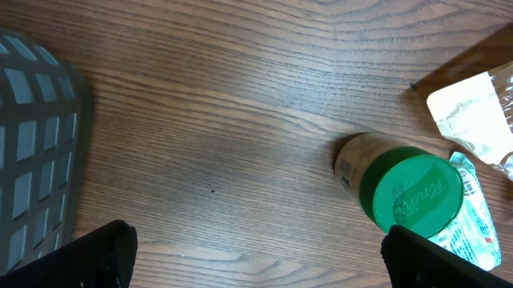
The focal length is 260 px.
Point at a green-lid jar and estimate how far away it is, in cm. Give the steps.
Position in the image: (403, 182)
Opposite edges: (382, 229), (411, 147)
Size in the image = √((411 - 382)² + (229 - 147)²) = 87 px
Physical size ≈ 6.2 cm
Distance from the camera = focal length · physical size / size in the image = 260 · 6.2 / 87 = 18.5 cm
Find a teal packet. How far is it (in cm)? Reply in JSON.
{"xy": [467, 238], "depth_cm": 25.1}
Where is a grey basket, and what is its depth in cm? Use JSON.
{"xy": [45, 95], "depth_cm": 15.8}
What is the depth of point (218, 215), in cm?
26.7
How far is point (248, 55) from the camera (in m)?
0.235
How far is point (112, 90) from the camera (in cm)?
23.6
